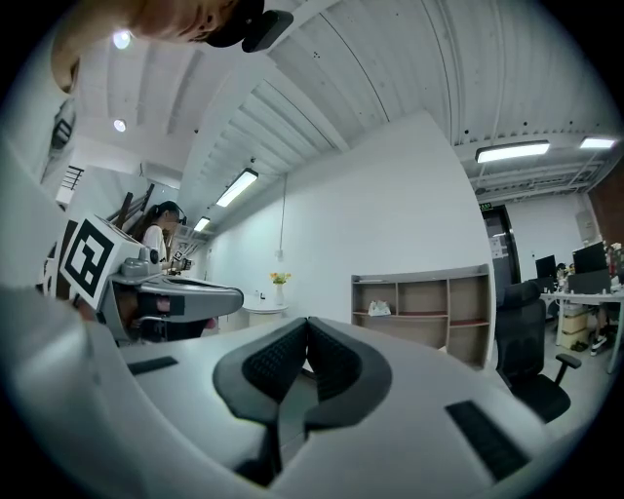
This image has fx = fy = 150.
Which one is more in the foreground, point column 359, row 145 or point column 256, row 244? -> Point column 359, row 145
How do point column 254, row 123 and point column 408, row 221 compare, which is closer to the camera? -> Point column 408, row 221
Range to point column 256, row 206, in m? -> Roughly 2.59 m
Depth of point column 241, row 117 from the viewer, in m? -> Roughly 1.23 m
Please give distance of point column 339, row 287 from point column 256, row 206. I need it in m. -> Roughly 2.15 m
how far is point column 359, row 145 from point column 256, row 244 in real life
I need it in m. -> Roughly 1.97 m
